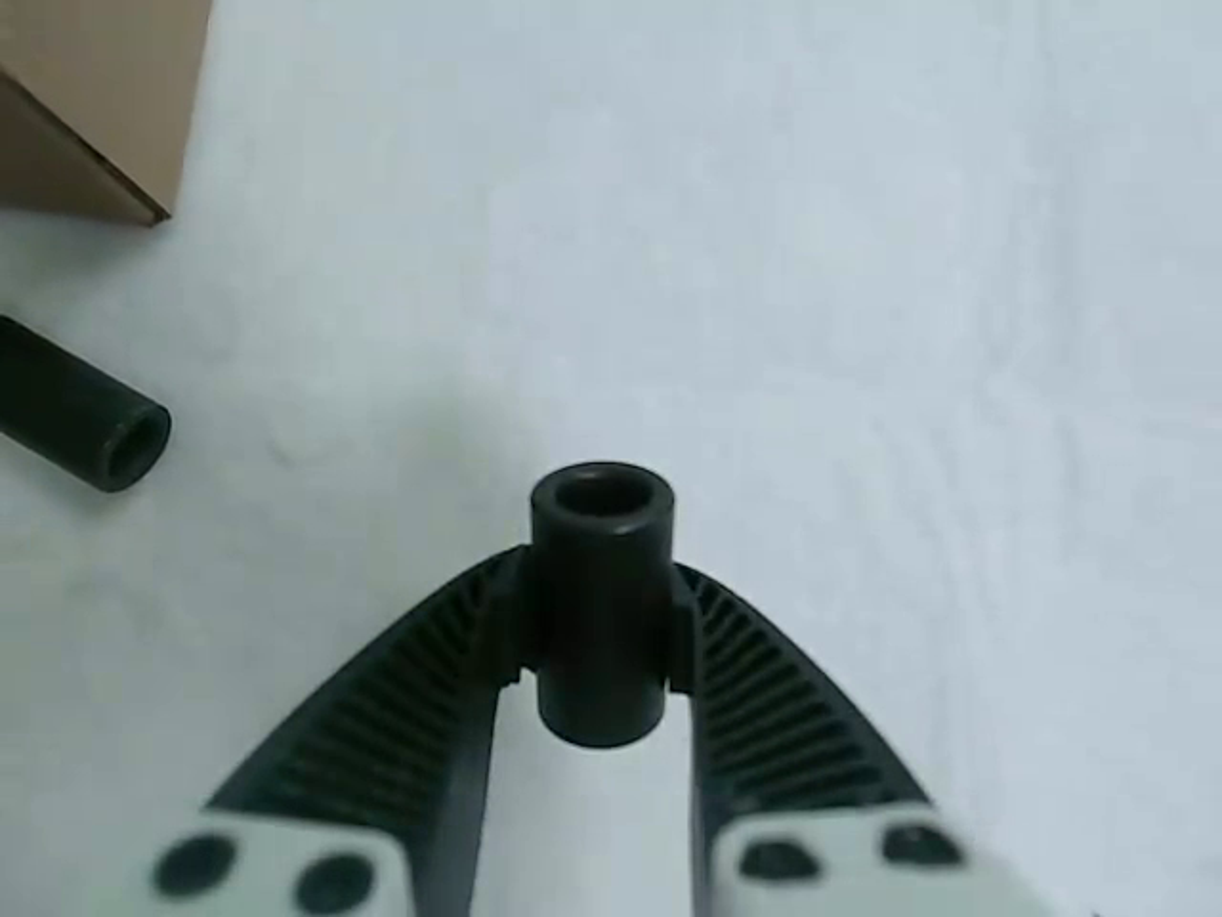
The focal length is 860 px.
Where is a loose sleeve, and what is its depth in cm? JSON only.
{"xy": [79, 404], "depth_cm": 15.0}
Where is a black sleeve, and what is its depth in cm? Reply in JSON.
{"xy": [600, 554], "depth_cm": 11.3}
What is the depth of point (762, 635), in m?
0.110
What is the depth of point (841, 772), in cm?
8.6
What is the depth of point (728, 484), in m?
0.166
